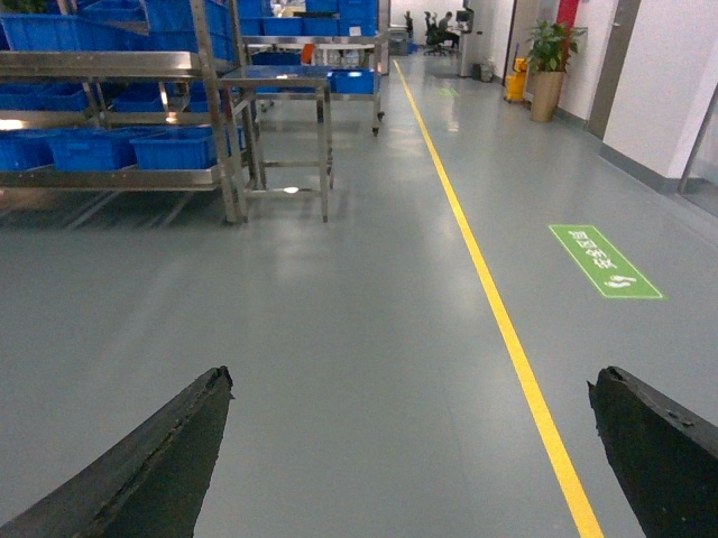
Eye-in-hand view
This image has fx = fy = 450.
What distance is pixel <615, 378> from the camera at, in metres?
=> about 0.09 m
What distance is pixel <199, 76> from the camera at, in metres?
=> about 2.13 m
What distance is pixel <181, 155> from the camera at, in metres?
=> about 2.29 m
